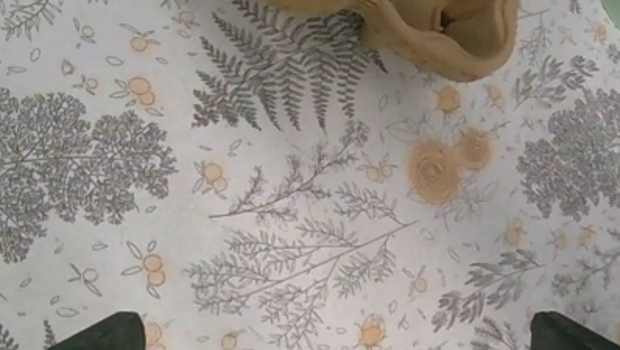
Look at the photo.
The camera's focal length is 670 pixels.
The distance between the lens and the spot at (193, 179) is 373 millimeters.
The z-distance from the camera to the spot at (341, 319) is 392 millimeters.
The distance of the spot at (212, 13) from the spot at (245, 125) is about 68 millimeters.
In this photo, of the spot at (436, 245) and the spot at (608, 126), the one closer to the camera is the spot at (436, 245).
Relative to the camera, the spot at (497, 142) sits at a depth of 482 millimeters.
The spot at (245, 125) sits 394 millimeters from the camera.
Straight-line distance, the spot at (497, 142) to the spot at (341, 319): 183 millimeters.
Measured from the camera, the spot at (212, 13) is 403 millimeters away.
